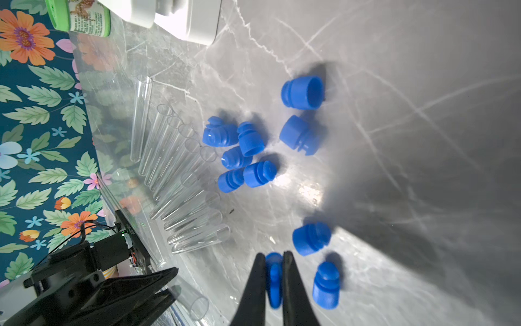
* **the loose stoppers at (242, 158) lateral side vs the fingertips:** left
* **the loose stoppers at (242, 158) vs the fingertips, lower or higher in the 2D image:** higher
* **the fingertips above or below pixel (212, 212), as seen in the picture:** below
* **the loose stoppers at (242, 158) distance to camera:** 13.1 centimeters
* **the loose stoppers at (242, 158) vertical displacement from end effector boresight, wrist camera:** up: 3.0 centimeters
